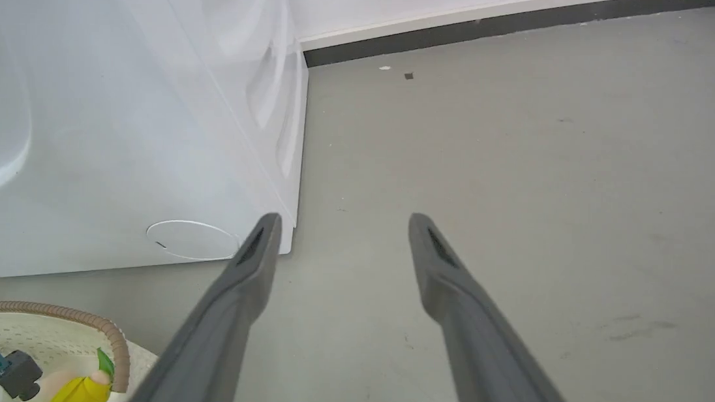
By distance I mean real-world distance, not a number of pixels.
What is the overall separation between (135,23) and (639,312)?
566mm

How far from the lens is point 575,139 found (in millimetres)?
551

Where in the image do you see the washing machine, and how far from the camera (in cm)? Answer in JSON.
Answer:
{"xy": [119, 136], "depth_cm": 25.6}

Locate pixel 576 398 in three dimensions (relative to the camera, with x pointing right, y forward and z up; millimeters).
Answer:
(234, 344, -211)

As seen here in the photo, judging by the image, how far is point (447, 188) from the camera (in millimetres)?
529

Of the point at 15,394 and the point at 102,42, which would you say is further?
the point at 15,394

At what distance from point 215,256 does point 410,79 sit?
53.0 cm

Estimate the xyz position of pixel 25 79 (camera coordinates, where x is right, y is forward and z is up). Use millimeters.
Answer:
(-238, 206, 87)

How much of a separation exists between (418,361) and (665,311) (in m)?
0.297

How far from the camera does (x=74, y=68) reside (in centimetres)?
20.3

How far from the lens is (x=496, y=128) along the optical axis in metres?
0.588

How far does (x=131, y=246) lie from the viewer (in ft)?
1.366

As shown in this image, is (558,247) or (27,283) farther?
(27,283)

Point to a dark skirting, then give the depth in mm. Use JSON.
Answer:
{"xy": [509, 21], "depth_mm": 712}

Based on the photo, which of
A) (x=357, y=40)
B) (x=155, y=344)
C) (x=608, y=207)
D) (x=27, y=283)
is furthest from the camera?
(x=357, y=40)

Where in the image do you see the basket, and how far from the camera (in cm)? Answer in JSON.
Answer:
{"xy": [112, 344], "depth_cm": 27.1}

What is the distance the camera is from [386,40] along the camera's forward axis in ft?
2.409

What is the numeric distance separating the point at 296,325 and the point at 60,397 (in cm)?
28.9

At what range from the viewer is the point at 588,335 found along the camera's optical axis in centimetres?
37.9

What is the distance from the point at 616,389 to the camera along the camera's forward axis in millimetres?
343
